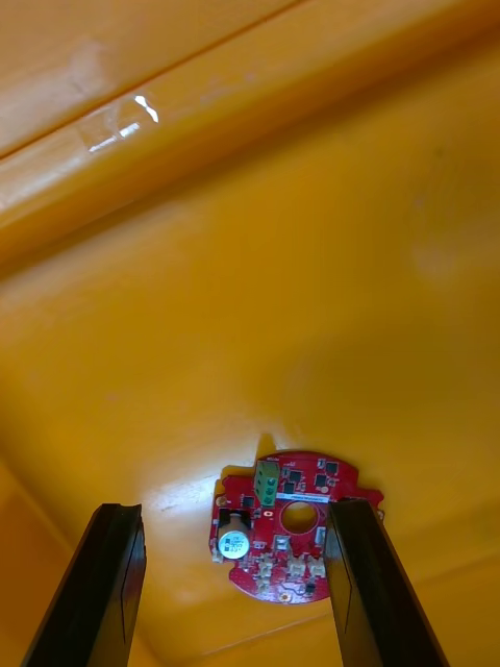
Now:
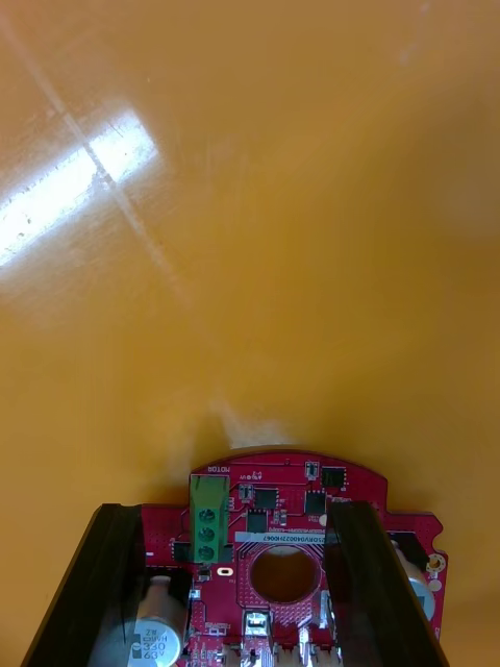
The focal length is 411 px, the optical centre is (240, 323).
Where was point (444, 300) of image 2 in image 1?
[396, 385]
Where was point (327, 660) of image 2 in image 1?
[316, 563]
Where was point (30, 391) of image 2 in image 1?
[179, 411]
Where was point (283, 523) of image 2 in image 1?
[303, 490]
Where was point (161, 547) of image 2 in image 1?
[236, 498]
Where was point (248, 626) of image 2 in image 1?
[276, 544]
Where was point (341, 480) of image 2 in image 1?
[335, 469]
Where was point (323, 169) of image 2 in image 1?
[347, 322]
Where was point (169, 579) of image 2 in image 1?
[240, 515]
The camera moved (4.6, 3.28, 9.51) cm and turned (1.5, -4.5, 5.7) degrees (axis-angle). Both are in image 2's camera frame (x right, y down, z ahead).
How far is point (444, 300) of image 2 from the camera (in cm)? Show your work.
Match in image 1: (396, 385)
Lens distortion: small
With the camera's turn undone = (396, 385) rotated by (-1.5, 4.5, -5.7) degrees = (441, 380)
Parallax in y = 380 − 300 = 80 px
Pixels from centre = 380 − 323 = 57 px
Depth = (focal length × move down − pixels from centre × move ahead) / parallax = (411 × 3.28 − 57 × 9.51) / 80 = (1348.08 − 542.07) / 80 = 806.01 / 80 = 10.1 cm
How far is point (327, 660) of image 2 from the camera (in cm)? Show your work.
Match in image 1: (316, 563)
Lens distortion: too large to triangulate
Depth by eye ≈ 11.7 cm
